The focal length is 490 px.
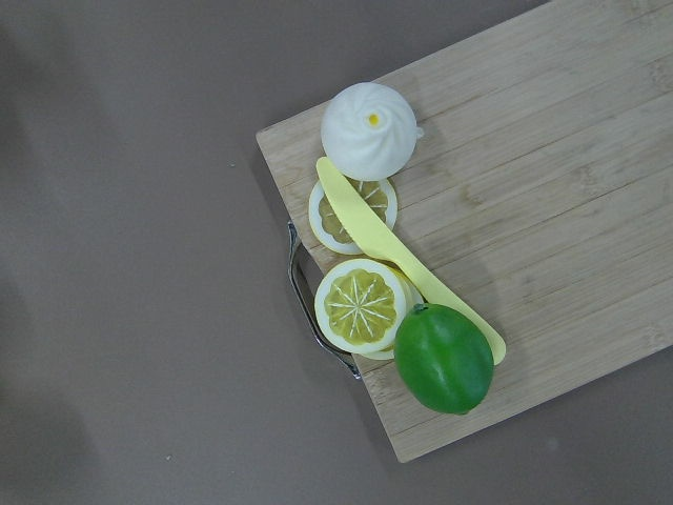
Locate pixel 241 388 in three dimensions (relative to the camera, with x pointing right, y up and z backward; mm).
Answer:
(-66, -92, -339)

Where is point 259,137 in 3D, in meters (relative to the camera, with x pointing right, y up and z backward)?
(-0.052, 0.079, -0.327)

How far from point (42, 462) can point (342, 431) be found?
0.695 feet

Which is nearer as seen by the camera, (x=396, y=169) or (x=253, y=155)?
(x=396, y=169)

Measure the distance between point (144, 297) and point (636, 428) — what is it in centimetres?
35.0

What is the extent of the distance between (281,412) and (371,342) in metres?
0.087

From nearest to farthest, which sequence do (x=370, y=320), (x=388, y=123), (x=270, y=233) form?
(x=388, y=123)
(x=370, y=320)
(x=270, y=233)

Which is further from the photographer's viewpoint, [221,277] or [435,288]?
[221,277]

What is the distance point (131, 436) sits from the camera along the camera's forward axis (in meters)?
0.340

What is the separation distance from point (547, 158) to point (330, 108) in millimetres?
148

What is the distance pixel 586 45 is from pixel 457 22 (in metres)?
0.086

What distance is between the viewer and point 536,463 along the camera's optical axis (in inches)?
13.17

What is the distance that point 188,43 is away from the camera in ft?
1.118

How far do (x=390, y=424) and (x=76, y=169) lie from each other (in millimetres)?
278

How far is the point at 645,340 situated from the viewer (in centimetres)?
32.2

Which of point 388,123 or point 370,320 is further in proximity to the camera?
point 370,320

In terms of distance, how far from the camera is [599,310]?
1.058ft

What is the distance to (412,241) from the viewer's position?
324 millimetres

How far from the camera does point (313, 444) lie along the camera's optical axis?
338 mm

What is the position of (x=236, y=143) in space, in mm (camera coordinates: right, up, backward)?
(-70, 78, -340)

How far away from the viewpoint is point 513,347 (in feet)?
1.062

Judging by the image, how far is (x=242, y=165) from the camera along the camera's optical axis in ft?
1.114

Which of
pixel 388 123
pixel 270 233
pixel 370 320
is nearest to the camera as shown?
pixel 388 123
